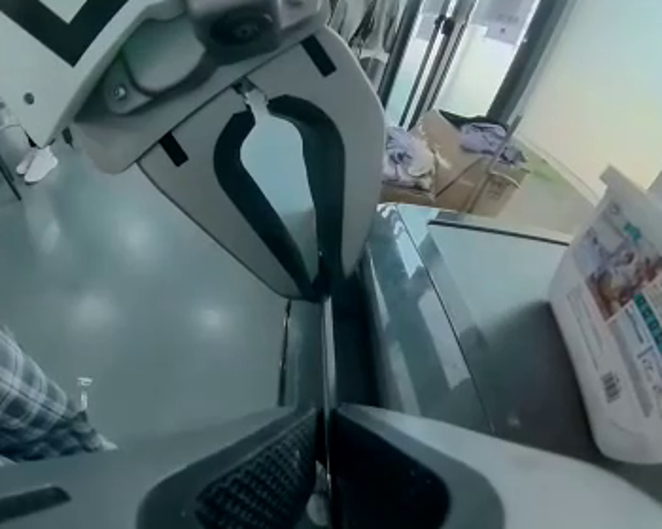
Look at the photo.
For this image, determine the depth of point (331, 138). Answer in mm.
That's 116 mm.
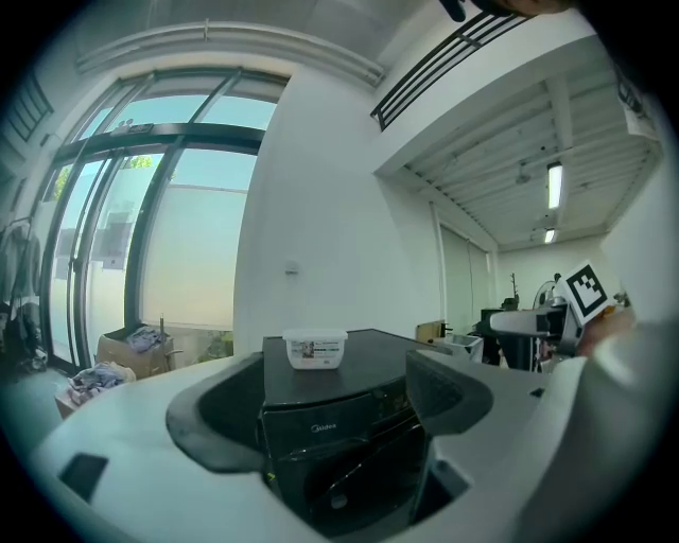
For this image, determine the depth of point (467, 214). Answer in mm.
That's 2591 mm.
